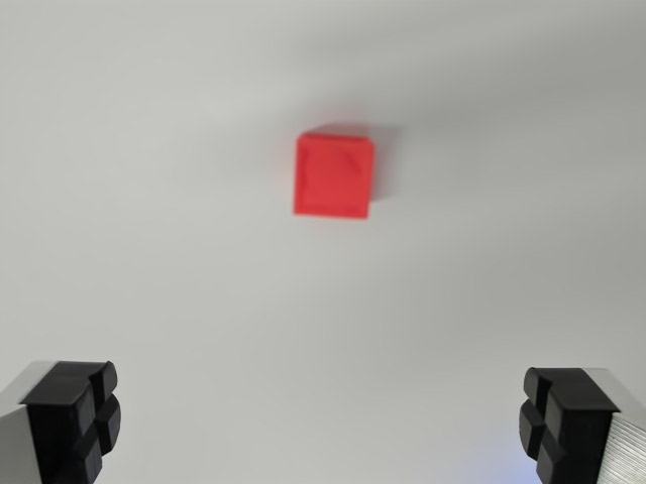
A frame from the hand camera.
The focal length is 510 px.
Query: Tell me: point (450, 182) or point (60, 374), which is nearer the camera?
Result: point (60, 374)
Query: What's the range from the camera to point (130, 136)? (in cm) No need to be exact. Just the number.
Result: 40
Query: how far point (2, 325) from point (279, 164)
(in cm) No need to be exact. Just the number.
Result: 28
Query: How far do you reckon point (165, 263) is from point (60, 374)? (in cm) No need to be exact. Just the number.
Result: 35
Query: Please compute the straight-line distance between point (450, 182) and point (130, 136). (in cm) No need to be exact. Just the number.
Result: 25
